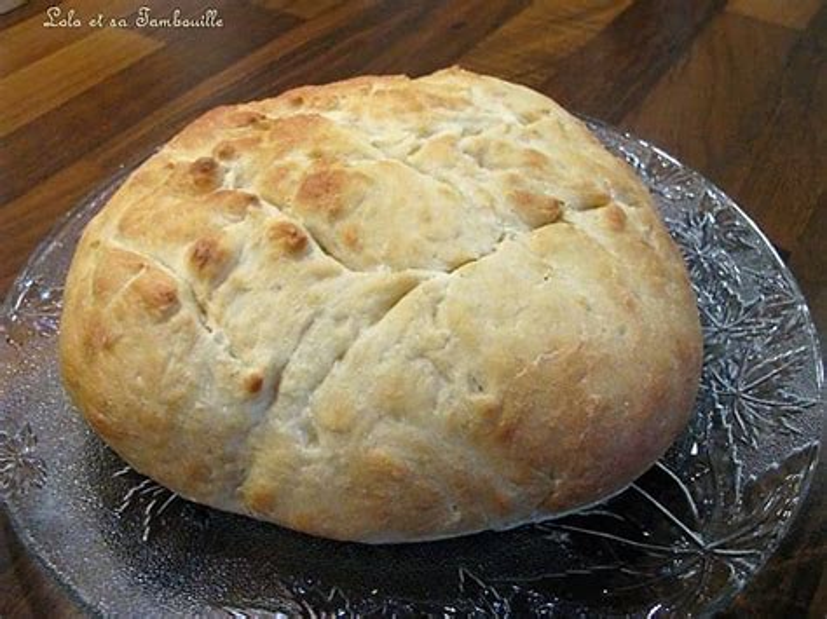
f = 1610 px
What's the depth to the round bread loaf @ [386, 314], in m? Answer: 0.554 metres
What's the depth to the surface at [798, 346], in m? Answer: 0.637 metres
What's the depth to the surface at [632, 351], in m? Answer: 0.564 metres
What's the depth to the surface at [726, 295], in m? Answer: 0.667 metres
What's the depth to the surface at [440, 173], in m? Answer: 0.593 metres
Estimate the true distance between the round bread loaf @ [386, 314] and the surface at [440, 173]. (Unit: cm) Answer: 6.8 centimetres
